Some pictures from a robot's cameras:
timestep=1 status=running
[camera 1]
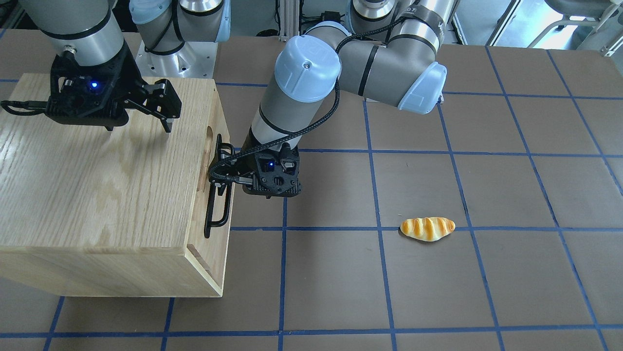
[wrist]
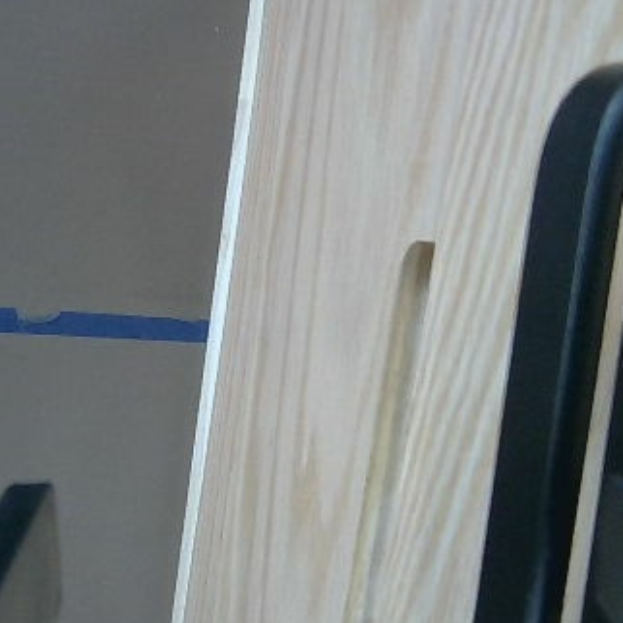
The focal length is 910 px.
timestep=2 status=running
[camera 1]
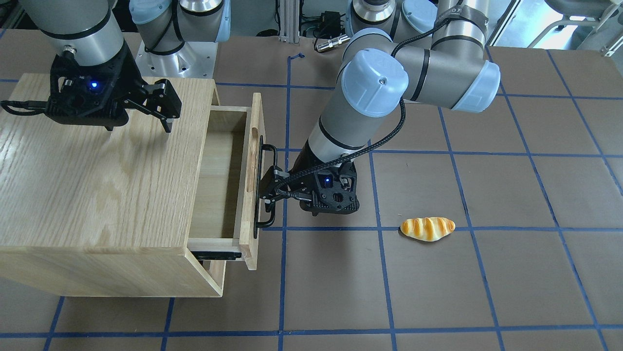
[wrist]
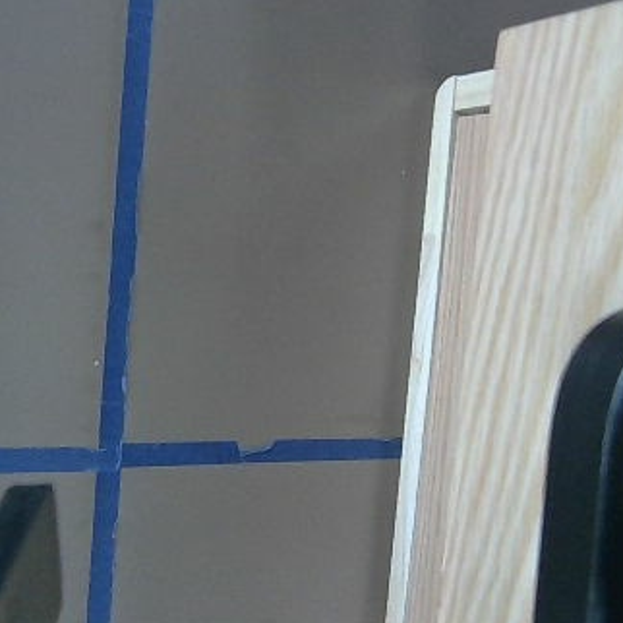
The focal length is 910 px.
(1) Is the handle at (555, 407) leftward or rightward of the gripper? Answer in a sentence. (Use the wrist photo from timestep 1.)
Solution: The side of the gripper that the handle at (555, 407) is on is the right.
